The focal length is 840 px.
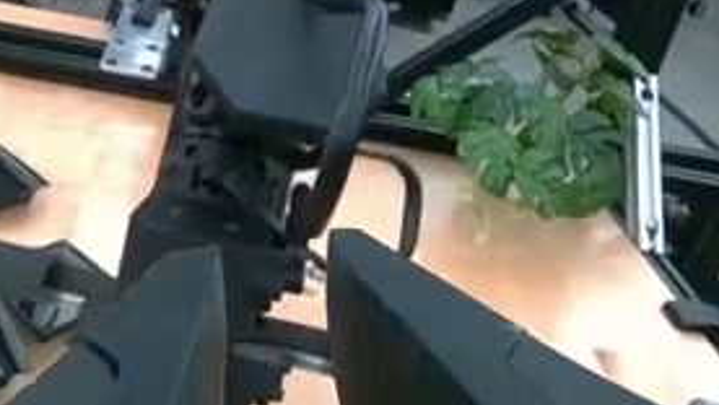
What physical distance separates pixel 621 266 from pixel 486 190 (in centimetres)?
11.9

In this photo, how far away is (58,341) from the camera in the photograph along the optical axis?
42.5cm

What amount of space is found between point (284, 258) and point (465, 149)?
35.4cm

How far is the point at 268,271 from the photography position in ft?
0.928

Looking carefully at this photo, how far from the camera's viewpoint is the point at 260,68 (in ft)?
0.872

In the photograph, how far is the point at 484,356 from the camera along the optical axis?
0.075m

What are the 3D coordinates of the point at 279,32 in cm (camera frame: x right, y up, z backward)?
(-2.6, 5.5, -27.0)

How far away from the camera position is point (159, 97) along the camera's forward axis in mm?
704

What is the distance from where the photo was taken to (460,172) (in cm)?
73.5

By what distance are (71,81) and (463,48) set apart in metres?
0.332

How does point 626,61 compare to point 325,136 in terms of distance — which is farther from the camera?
point 626,61

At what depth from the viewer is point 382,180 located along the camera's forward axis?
0.686 meters

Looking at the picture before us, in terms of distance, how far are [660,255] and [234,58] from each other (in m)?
0.517

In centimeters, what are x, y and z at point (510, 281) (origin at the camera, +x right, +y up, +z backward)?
(9.6, -5.2, -60.6)

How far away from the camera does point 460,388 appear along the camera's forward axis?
0.070 meters

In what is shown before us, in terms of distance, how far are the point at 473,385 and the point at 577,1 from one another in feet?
2.312

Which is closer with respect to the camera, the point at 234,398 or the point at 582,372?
the point at 582,372

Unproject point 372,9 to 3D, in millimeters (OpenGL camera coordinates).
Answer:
(4, 64, -281)

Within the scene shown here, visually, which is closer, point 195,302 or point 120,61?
point 195,302

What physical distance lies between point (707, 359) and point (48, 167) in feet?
1.466

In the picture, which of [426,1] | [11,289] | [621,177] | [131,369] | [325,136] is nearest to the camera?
[131,369]

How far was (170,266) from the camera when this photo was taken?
0.094 metres

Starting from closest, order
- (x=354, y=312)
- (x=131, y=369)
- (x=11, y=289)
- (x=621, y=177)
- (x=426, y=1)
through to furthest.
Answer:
(x=131, y=369) < (x=354, y=312) < (x=11, y=289) < (x=621, y=177) < (x=426, y=1)
